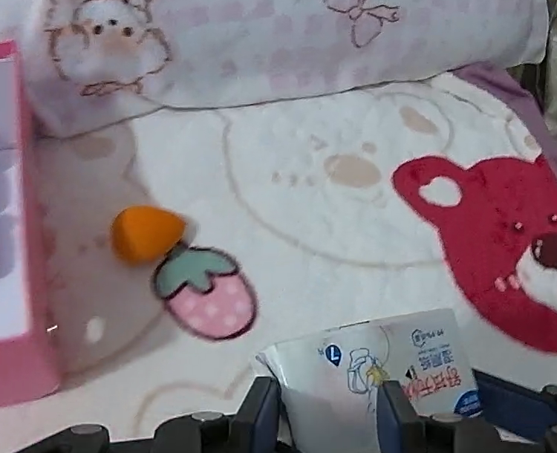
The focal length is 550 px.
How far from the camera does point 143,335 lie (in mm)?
353

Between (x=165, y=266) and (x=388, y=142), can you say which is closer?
(x=165, y=266)

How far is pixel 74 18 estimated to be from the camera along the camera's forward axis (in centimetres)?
36.6

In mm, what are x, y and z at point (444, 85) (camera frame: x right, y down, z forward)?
(168, -147, 540)

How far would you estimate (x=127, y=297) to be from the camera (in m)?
0.365

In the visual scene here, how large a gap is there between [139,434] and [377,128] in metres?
0.329

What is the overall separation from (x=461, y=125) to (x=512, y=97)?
79 mm

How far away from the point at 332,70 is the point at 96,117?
0.207 meters

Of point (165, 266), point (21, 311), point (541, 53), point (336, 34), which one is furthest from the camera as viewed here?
point (541, 53)

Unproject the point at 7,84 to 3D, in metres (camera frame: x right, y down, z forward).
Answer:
(-0.189, -0.101, 0.346)

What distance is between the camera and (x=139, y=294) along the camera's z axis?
0.368 meters

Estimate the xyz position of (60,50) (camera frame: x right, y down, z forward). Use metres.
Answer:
(-0.161, -0.130, 0.373)

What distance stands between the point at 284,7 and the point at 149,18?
0.358 ft

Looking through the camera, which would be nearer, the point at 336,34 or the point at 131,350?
the point at 131,350

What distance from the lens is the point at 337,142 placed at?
0.473 m

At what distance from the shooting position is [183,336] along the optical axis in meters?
0.358

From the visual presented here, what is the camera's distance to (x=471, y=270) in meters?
0.428

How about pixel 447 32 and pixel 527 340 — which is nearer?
pixel 527 340

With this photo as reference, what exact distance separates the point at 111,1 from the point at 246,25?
0.362 ft

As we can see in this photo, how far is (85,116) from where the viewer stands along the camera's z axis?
416 mm

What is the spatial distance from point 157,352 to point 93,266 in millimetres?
77

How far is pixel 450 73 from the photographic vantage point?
0.536 meters

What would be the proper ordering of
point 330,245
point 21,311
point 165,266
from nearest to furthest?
point 21,311 < point 165,266 < point 330,245
